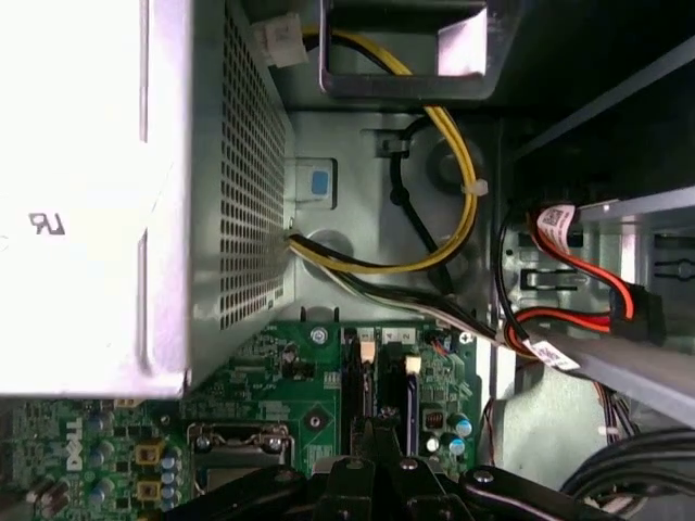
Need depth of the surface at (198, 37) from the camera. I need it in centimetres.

7.5 centimetres

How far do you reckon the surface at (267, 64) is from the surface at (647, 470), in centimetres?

19.6 centimetres

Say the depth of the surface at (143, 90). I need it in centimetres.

7.1 centimetres

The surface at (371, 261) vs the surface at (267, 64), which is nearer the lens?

the surface at (267, 64)

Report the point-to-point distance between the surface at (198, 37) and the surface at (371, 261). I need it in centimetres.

16.0 centimetres

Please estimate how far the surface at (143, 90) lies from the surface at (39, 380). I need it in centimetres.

5.2 centimetres

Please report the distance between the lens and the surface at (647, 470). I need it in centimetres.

15.5 centimetres

